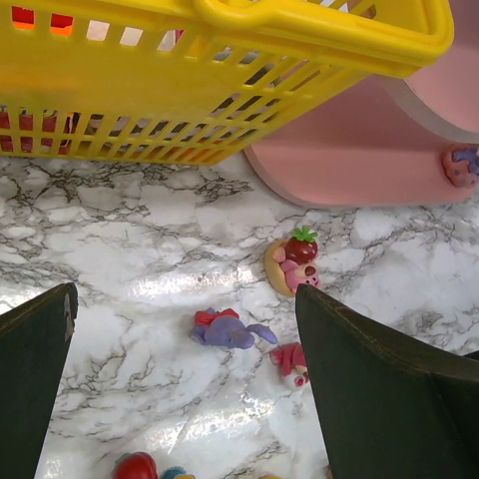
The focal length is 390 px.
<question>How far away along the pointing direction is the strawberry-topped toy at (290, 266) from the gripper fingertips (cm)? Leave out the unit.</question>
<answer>15.1</answer>
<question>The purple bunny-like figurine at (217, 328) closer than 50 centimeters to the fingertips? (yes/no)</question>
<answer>Yes</answer>
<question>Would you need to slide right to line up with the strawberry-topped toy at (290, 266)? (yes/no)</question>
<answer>Yes</answer>
